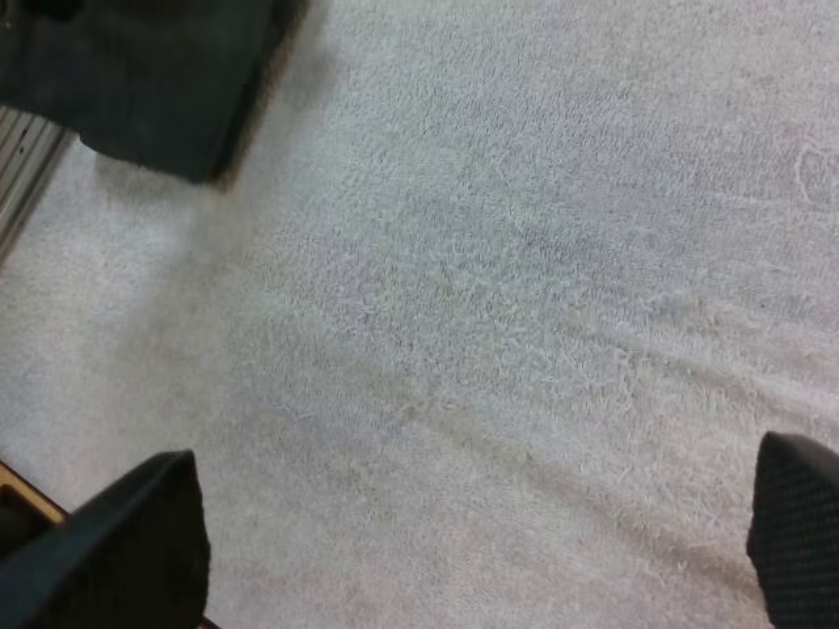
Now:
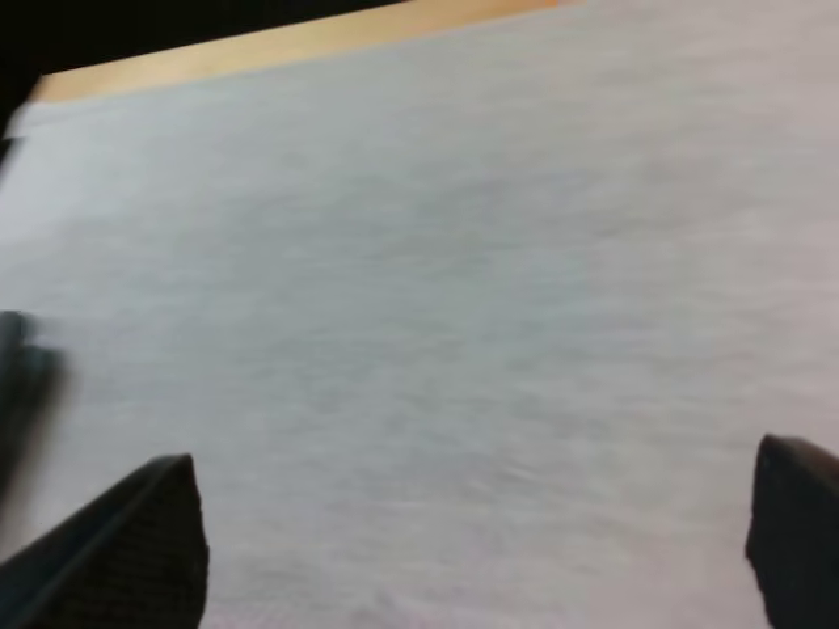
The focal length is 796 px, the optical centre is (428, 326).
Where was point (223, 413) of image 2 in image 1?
[499, 72]
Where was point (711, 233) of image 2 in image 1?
out of view
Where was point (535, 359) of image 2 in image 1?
out of view
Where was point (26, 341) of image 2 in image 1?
out of view
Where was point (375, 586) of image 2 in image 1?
[668, 277]
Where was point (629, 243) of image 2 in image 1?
out of view
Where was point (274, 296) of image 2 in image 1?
out of view
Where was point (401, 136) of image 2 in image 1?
out of view
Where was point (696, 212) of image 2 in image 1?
out of view
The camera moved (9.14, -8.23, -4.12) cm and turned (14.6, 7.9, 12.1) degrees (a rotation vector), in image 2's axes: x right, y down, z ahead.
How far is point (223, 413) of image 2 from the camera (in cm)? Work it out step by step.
In image 1: (499, 72)
Lens distortion: small
Corrected for the turn = (499, 72) rotated by (-14.6, -7.9, -12.1) degrees = (357, 284)
Parallax in x = 357 - 223 = 134 px
Pixels from centre = 357 - 428 = -71 px
Depth = (focal length * move right - pixels from centre * move ahead) / parallax = (796 * 9.14 - (-71) * (-4.12)) / 134 = (7275.44 - 292.52) / 134 = 6982.92 / 134 = 52.1 cm
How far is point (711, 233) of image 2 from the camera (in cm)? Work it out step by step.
In image 1: out of view, so can't triangulate
Depth ≈ 44.7 cm
